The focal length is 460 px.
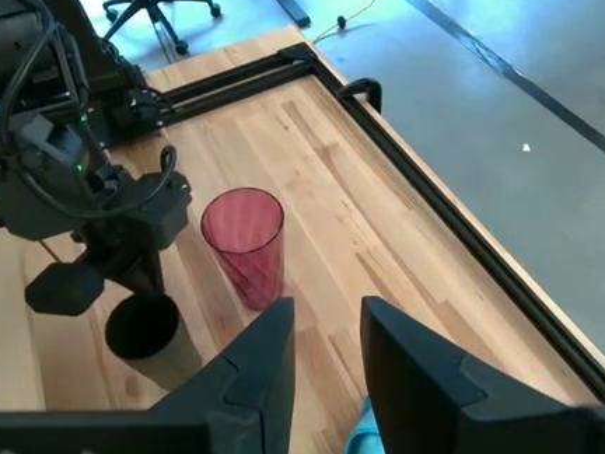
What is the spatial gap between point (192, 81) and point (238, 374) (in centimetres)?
91.2

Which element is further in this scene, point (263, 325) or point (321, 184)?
point (321, 184)

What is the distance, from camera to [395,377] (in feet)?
0.265

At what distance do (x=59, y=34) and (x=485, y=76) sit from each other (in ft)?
7.527

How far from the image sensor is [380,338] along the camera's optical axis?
0.089 m

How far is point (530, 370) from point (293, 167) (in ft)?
1.462

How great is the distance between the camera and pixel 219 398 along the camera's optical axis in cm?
6.0

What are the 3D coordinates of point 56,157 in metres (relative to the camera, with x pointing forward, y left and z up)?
(0.298, 0.163, 0.046)

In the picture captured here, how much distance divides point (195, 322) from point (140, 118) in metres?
0.409

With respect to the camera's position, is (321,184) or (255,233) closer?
(255,233)

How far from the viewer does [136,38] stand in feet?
8.492

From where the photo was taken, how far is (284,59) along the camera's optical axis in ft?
2.996

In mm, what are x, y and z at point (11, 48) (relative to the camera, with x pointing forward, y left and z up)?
(323, 209, 129)

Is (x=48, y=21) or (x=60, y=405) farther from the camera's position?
(x=60, y=405)

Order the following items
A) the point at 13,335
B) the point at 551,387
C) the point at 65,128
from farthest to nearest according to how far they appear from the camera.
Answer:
the point at 551,387 > the point at 13,335 > the point at 65,128

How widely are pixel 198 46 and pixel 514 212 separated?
1.874m

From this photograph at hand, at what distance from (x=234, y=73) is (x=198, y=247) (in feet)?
1.324

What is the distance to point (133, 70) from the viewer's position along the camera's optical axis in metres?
0.777

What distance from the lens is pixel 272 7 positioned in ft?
9.161

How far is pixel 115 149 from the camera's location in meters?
0.805

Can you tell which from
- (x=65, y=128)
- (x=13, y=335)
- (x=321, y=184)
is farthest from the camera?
(x=321, y=184)

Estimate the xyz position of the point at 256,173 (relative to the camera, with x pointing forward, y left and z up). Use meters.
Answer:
(0.750, 0.075, 0.088)

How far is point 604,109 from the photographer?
2.085 meters
